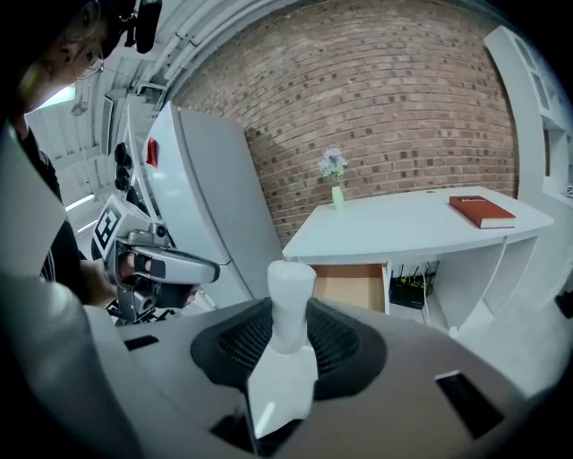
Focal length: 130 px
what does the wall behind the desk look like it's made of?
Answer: it looks like it's made of brick.
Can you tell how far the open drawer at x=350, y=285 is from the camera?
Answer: Along the camera's viewing axis, the open drawer at x=350, y=285 is 54.1 cm out.
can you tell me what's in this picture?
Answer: it's a wide-angle view from a gripper in a room with a white desk holding a red book and a flower in a small green vase, a tall pale cabinet-like unit to the left, and part of a person at the left edge.
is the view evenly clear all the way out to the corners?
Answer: no, it's a wide fisheye-style view and the corners go dark.
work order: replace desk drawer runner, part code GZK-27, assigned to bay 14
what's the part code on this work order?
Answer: GZK-27
